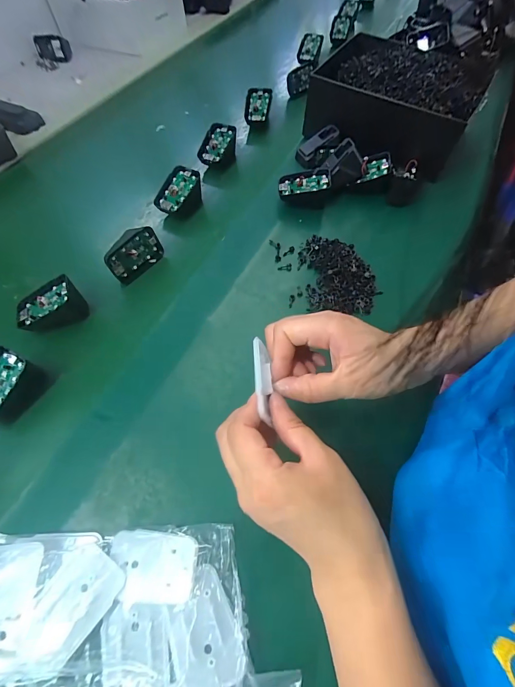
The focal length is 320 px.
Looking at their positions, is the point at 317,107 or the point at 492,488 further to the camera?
the point at 317,107

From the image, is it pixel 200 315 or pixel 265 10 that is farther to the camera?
pixel 265 10

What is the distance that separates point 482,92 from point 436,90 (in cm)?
8.1

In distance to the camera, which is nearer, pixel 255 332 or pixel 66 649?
pixel 66 649

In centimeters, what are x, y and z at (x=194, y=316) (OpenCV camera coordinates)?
(-7.3, -3.1, 37.1)

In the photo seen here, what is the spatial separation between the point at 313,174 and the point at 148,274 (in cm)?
26.1

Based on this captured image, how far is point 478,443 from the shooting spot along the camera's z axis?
0.185 meters

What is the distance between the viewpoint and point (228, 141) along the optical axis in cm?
50.0

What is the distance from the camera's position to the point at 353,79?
48.7 cm

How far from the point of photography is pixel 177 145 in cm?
72.2

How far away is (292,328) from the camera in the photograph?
0.231 metres

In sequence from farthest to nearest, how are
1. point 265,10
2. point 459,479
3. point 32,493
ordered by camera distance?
point 265,10, point 32,493, point 459,479

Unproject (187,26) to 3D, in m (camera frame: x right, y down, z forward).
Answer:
(-0.166, -0.752, 0.769)

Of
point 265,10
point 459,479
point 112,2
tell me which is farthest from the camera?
point 265,10

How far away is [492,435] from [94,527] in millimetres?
291

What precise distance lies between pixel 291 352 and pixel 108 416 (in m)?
0.191

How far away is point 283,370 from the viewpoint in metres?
0.238

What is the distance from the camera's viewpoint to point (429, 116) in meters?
0.424

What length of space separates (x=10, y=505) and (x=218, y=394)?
7.58 inches

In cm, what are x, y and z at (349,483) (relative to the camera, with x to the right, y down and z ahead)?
(5.5, 8.3, 19.2)

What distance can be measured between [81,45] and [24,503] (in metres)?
0.914

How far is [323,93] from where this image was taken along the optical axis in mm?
472

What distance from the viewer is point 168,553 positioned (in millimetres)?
246
